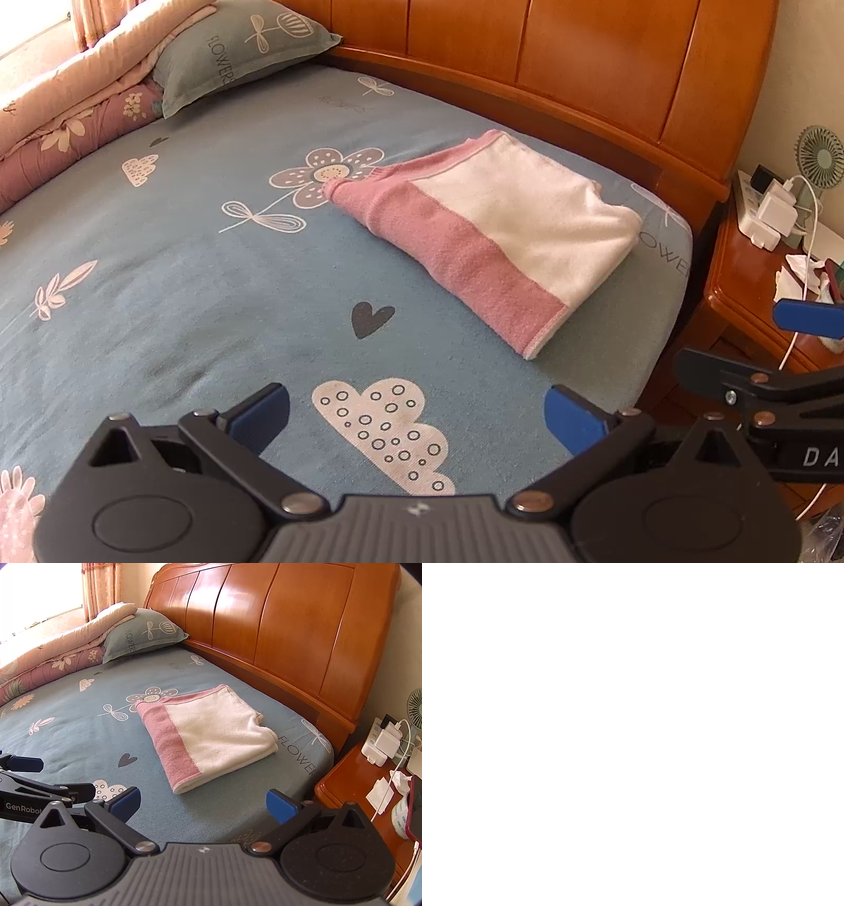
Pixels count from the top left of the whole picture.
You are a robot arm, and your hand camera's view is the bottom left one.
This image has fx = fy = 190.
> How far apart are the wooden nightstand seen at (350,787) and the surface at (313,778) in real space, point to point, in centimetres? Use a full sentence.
As the crow flies, the wooden nightstand seen at (350,787) to the surface at (313,778) is 8.3cm.
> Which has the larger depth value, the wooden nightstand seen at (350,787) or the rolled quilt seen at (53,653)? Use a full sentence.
Between the wooden nightstand seen at (350,787) and the rolled quilt seen at (53,653), the one lying at greater depth is the rolled quilt.
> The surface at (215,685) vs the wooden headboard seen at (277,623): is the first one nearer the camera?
No
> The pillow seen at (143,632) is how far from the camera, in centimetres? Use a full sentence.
From where the picture was taken, the pillow seen at (143,632) is about 81.1cm away.
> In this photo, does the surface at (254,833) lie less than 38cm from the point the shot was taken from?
Yes
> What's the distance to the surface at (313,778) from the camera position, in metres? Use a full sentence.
In camera coordinates, the surface at (313,778) has a depth of 0.335m.
